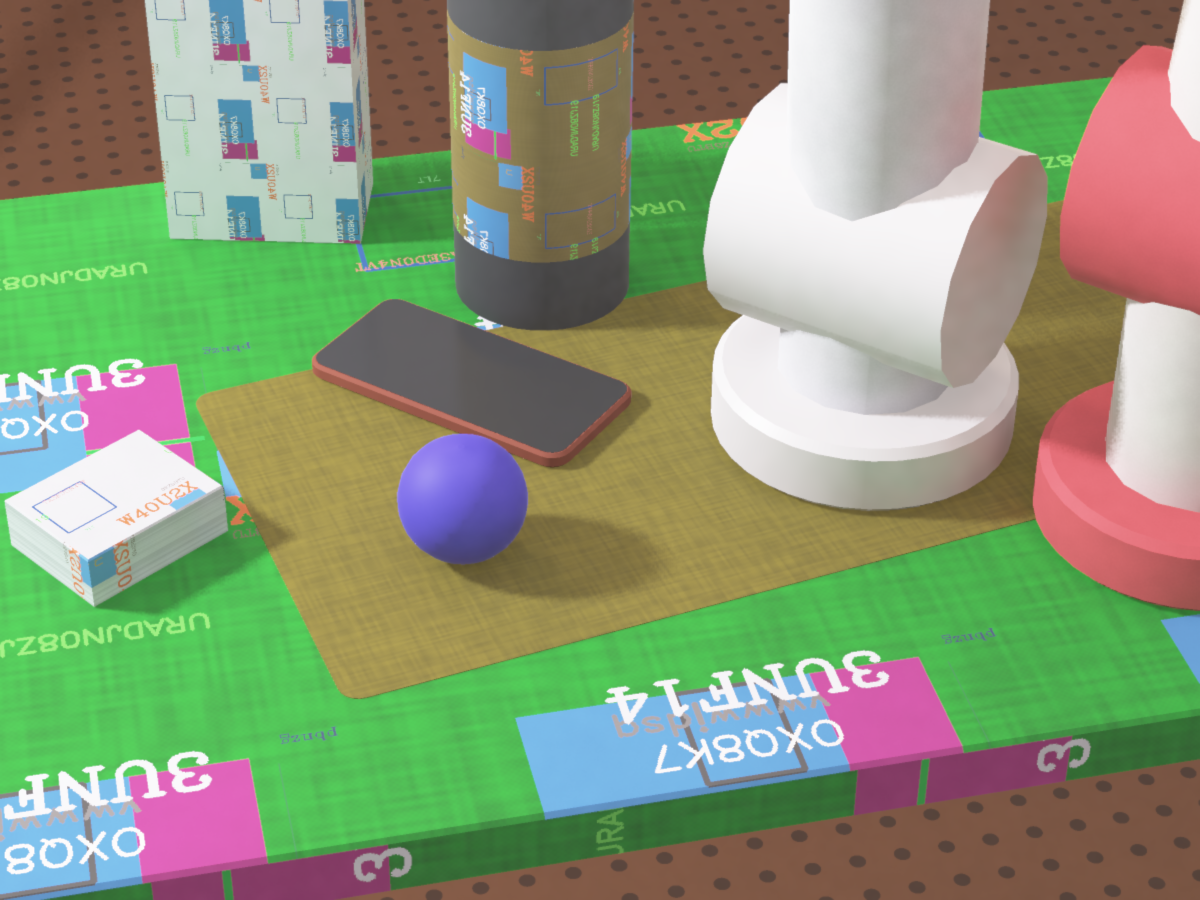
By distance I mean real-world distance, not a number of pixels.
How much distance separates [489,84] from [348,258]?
16.5 centimetres

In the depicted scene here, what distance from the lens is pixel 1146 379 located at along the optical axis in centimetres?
112.8

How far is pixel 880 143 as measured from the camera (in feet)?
3.662

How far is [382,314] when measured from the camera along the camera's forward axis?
51.68 inches

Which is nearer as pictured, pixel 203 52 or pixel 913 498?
pixel 913 498

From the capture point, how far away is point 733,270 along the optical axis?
1180mm

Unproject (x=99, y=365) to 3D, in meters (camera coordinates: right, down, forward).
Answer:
(-0.242, -0.041, 1.291)

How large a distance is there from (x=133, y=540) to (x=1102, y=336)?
48.9 cm

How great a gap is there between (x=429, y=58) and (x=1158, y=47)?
244.3 cm

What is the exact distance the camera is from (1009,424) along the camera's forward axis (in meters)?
1.222

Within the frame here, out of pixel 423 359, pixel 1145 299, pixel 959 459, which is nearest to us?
pixel 1145 299

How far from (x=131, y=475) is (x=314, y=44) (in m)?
0.257

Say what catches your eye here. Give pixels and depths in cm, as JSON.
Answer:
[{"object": "phone", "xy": [473, 381], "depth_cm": 126.8}]

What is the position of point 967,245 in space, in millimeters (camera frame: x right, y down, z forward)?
(155, -86, 1127)

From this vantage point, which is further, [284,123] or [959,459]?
[284,123]

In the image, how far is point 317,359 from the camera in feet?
4.204

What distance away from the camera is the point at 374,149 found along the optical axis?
3301 millimetres

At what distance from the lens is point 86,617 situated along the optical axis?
1141 mm
